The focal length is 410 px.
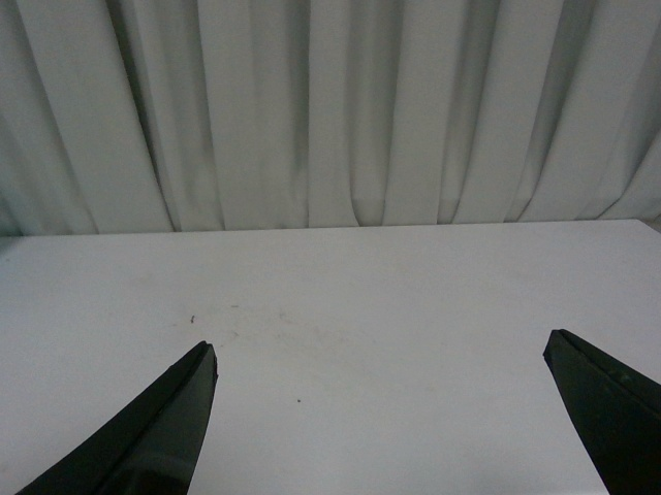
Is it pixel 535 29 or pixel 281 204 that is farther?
pixel 281 204

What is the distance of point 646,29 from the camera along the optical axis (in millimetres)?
514

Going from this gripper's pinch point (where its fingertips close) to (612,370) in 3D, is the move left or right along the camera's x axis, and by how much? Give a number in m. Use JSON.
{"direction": "right", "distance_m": 0.048}

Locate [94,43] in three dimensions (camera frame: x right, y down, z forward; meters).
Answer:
(-0.288, -0.255, 0.496)

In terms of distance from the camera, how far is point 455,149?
0.613 metres

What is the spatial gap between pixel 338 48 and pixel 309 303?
32.6 centimetres

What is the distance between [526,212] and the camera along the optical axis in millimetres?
670

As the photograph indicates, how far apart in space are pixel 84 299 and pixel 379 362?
1.331 feet

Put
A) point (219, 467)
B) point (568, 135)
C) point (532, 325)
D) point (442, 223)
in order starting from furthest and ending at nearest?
point (442, 223) → point (568, 135) → point (532, 325) → point (219, 467)

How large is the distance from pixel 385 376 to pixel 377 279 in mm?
188

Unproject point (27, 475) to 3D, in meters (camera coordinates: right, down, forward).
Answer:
(-0.252, 0.186, 0.338)

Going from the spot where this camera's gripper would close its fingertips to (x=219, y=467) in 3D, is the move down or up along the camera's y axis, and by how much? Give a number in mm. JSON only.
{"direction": "down", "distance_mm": 158}

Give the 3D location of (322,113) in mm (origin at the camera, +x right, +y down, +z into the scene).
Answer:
(-11, -189, 560)

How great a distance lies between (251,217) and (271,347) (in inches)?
9.79

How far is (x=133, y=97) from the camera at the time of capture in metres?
0.564

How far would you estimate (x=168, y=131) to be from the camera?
0.569 m

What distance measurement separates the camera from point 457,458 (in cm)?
34.9

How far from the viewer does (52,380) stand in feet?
1.405

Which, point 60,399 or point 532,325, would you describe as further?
point 532,325

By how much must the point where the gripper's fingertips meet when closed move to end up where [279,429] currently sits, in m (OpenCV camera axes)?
(-0.055, 0.140, 0.274)

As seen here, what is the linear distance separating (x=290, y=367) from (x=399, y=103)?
14.74 inches

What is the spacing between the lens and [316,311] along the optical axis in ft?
1.719

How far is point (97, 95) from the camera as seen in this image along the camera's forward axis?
532 mm

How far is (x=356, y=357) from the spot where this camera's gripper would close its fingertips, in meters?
0.365

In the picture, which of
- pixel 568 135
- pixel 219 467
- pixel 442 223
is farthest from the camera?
pixel 442 223

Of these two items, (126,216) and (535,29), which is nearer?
(535,29)

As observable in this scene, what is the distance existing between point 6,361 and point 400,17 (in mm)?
615
